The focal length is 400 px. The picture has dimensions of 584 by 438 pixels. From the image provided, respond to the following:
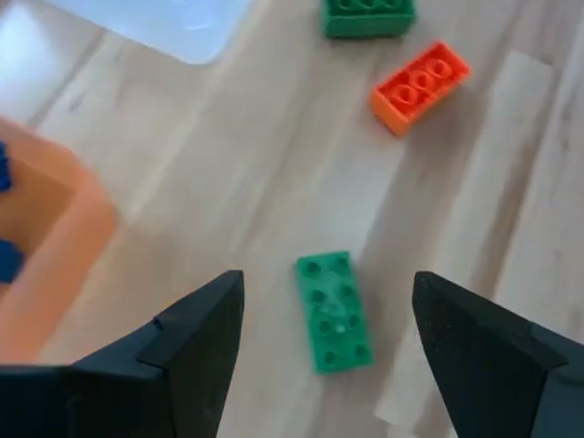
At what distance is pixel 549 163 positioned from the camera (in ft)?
0.88

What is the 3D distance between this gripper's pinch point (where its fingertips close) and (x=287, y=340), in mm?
133

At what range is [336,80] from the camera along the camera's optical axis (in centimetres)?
27.6

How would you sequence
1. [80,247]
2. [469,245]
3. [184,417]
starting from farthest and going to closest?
[469,245]
[80,247]
[184,417]

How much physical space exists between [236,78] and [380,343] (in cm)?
19.7

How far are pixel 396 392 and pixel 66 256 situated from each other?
0.19 m

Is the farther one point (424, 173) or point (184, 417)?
point (424, 173)

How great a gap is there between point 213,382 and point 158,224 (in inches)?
7.17

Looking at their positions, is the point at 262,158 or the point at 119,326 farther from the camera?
the point at 262,158

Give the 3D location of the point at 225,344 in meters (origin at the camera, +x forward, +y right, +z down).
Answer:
(0.085, -0.014, 0.027)

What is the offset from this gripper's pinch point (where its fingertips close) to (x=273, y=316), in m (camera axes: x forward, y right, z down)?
(0.125, -0.023, 0.038)

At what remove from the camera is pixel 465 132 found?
0.889 feet

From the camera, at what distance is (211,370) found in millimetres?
75

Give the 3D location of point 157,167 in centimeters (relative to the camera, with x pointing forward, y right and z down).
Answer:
(25.3, -8.6, -3.3)

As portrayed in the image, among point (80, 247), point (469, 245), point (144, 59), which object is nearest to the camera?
point (80, 247)

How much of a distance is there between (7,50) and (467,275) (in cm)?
33.8

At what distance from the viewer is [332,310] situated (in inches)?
8.47

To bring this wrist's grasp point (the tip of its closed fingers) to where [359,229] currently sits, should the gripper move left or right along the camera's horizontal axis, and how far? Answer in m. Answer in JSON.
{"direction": "right", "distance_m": 0.031}

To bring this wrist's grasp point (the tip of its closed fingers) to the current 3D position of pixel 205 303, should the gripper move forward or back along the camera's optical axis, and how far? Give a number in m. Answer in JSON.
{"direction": "back", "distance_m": 0.028}

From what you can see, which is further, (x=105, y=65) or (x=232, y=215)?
(x=105, y=65)

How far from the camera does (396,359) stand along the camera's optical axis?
0.23 meters

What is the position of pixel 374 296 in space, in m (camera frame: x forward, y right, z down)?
(0.240, 0.050, 0.047)

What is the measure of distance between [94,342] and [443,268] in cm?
21.3

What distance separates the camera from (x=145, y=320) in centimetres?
23.0

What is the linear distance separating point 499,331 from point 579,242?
0.24 meters

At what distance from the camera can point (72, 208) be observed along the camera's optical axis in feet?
0.59

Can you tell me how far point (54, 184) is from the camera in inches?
9.67
